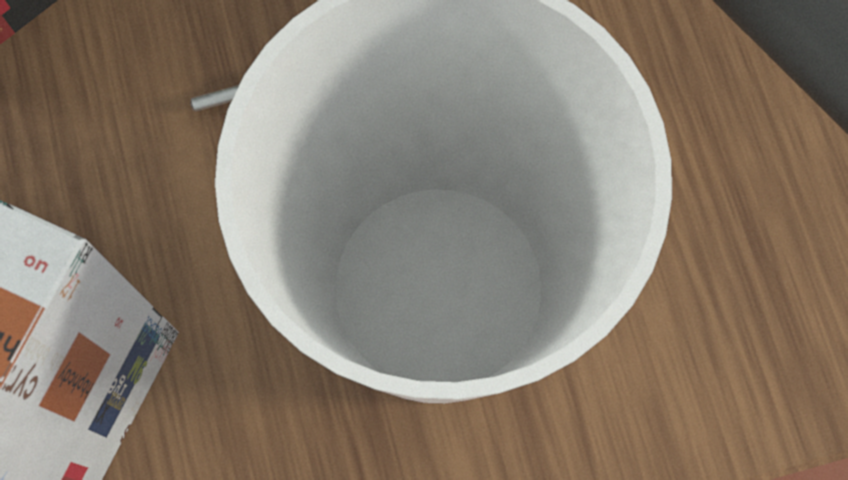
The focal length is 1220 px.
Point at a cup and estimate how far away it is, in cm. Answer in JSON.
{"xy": [443, 190], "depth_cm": 33.2}
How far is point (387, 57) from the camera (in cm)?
26.6
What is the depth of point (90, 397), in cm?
27.8
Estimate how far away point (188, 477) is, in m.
0.315
